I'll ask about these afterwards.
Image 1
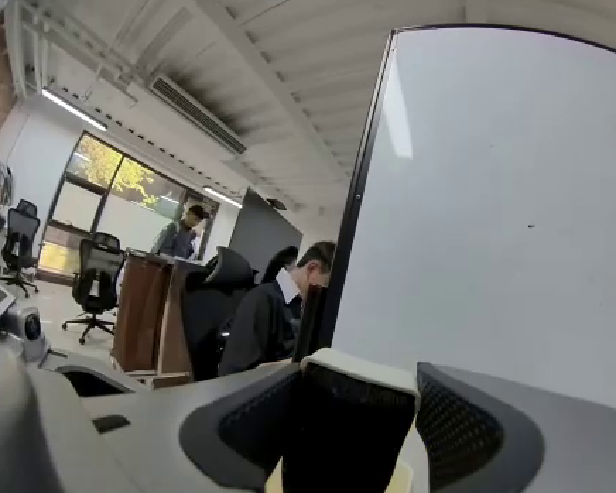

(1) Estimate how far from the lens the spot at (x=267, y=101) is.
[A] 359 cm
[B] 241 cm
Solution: [B] 241 cm
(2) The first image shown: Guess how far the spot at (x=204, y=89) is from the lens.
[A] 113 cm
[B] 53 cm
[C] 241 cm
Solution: [C] 241 cm
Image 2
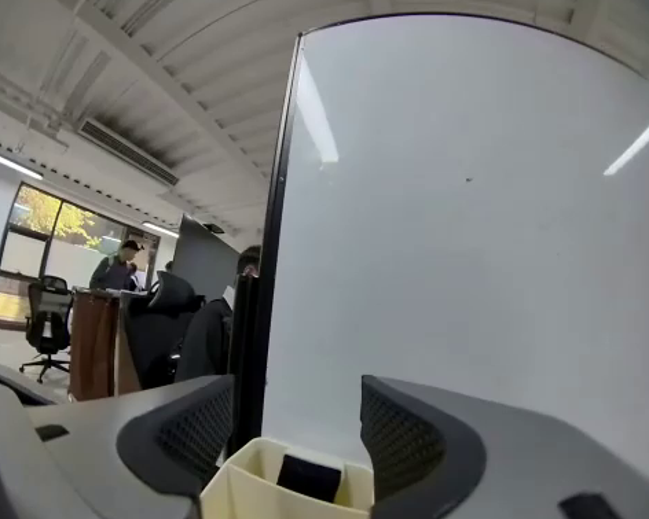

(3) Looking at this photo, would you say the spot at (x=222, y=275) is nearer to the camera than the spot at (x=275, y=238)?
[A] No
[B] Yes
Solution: [A] No
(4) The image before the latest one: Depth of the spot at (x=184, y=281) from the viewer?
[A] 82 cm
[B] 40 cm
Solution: [A] 82 cm
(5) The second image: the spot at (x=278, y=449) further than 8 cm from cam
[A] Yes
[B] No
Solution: [A] Yes
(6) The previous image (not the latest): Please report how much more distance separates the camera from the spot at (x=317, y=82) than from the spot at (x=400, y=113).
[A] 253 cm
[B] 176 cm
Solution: [B] 176 cm
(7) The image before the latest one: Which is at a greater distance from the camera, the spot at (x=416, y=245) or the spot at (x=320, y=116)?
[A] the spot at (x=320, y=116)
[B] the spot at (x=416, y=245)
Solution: [A] the spot at (x=320, y=116)
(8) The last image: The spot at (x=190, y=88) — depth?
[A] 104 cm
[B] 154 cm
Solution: [B] 154 cm
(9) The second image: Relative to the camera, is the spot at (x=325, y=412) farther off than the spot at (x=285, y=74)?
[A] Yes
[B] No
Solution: [B] No
